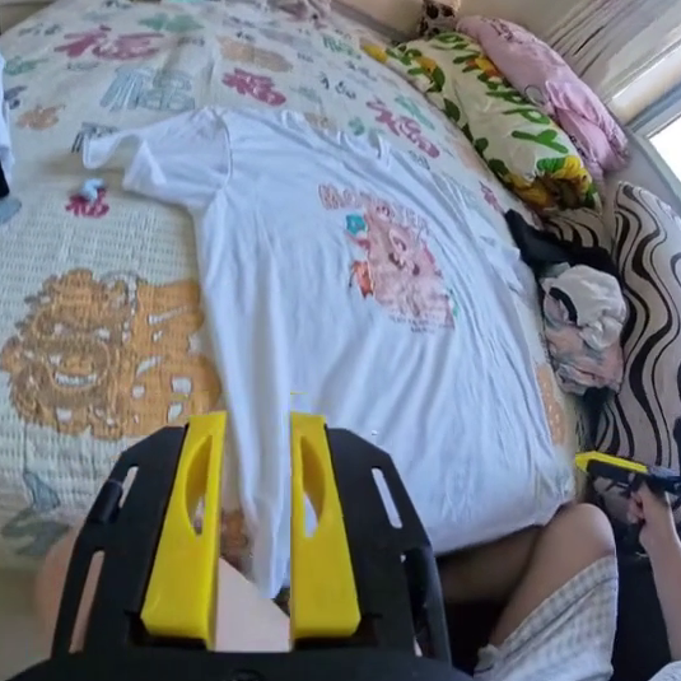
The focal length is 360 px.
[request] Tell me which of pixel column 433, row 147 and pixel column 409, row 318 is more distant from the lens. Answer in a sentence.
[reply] Pixel column 433, row 147 sits farther back.
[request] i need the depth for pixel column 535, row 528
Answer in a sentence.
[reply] It's roughly 20.7 inches from the lens.
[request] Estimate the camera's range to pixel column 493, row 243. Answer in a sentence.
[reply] I'd estimate 29.9 inches.
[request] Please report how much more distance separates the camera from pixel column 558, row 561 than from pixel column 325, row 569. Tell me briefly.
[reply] by 14.9 inches
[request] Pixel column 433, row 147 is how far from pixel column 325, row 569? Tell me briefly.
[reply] Straight line: 38.5 inches.
